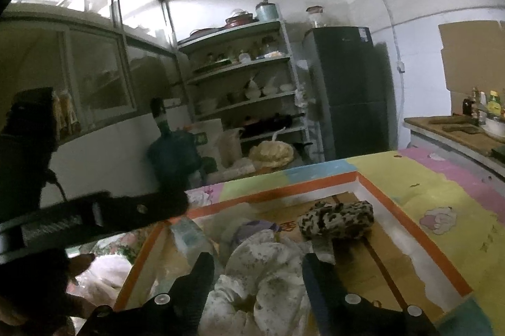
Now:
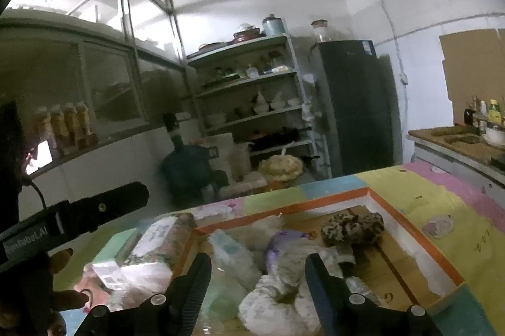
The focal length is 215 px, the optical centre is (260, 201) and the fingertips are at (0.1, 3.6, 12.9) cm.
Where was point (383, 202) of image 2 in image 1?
[374, 189]
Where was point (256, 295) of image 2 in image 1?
[211, 299]
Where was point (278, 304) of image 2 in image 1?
[235, 312]
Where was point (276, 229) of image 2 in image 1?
[245, 218]
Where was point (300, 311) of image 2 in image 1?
[260, 324]
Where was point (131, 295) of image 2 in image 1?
[89, 290]
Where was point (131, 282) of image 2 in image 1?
[91, 276]
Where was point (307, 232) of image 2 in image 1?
[283, 222]
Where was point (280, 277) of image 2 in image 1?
[238, 278]
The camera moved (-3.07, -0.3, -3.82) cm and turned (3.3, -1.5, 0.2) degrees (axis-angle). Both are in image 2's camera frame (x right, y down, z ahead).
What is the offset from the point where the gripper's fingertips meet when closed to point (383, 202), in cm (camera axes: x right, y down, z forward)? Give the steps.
Same point in image 1: (374, 189)
Lens distortion: too large to triangulate
Estimated depth ≈ 27.3 cm
Right of the camera ≈ 17.8 cm
Down from the camera ≈ 0.1 cm
Offset = (right, down, depth) - fingertips = (17.8, 0.1, 27.3) - (0.1, 3.6, 12.9) = (17.7, -3.5, 14.4) cm
Would closing now pinch that exact spot? no
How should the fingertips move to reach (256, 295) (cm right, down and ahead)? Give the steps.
Same point in image 1: (211, 299)
Lens distortion: too large to triangulate
Estimated depth ≈ 18.9 cm
Right of the camera ≈ -0.4 cm
Down from the camera ≈ 8.9 cm
Offset = (right, down, depth) - fingertips = (-0.4, 8.9, 18.9) - (0.1, 3.6, 12.9) = (-0.5, 5.3, 6.0) cm
Would closing now pinch that exact spot? no
